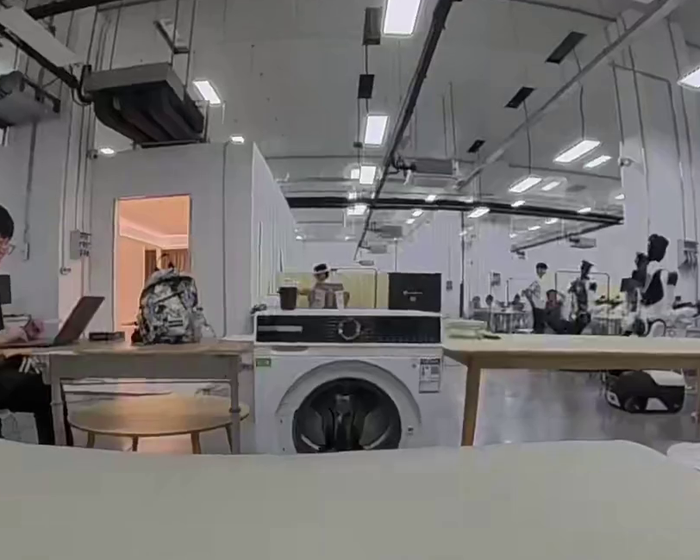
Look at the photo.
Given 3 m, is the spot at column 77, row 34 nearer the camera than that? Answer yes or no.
no
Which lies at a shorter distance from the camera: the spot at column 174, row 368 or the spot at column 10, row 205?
spot at column 174, row 368
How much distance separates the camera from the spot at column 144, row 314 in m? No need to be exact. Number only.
1.7
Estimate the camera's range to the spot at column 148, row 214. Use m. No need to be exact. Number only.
6.6
